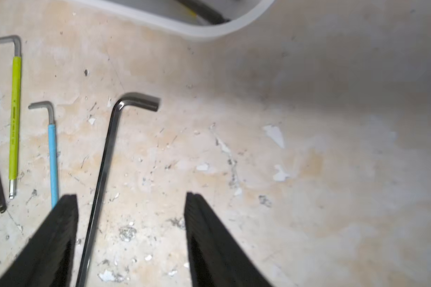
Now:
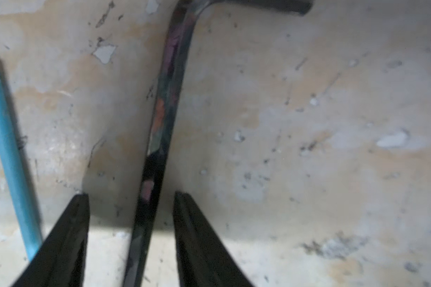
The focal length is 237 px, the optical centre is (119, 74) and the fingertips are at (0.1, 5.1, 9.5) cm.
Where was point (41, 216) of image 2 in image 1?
[59, 190]
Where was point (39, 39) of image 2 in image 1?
[70, 114]
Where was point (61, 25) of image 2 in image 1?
[78, 109]
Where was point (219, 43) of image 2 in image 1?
[131, 120]
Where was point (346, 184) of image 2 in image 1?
[186, 188]
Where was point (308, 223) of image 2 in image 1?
[171, 207]
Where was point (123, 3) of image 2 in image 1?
[99, 103]
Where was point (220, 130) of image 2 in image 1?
[132, 156]
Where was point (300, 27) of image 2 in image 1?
[160, 116]
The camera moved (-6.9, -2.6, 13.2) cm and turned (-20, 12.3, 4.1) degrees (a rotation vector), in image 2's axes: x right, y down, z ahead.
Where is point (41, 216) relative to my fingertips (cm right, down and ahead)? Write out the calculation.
Match in image 1: (59, 190)
Lens distortion: small
Without the rotation = (59, 190) rotated by (20, -12.3, -4.1) degrees = (16, 109)
Disparity in y = 109 - 216 = -107 px
Pixels from centre = 109 - 74 = 35 px
Depth = (focal length · move down - pixels from centre · move ahead) / disparity = (237 · (-2.6) - 35 · 13.2) / (-107) = (-616.2 - 462) / (-107) = -1078.2 / (-107) = 10.1 cm
Right of the camera ≈ -3.4 cm
Down from the camera ≈ 5.7 cm
From the fingertips = (right, down, depth) - fingertips = (-3.4, 5.7, 10.1) - (0.1, 5.1, 9.5) = (-3.5, 0.6, 0.6) cm
Between the fingers? maybe
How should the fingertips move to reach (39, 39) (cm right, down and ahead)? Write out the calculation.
Match in image 1: (70, 114)
Lens distortion: small, but non-square pixels can throw off triangulation
Depth by eye ≈ 8.2 cm
Right of the camera = (x - centre x) · depth / focal length = (39 - 119) · 8.2 / 237 = -2.8 cm
Down from the camera = (y - centre y) · depth / focal length = (39 - 74) · 8.2 / 237 = -1.2 cm
From the fingertips = (right, down, depth) - fingertips = (-2.8, -1.2, 8.2) - (0.1, 5.1, 9.5) = (-2.9, -6.3, -1.3) cm
Between the fingers? no
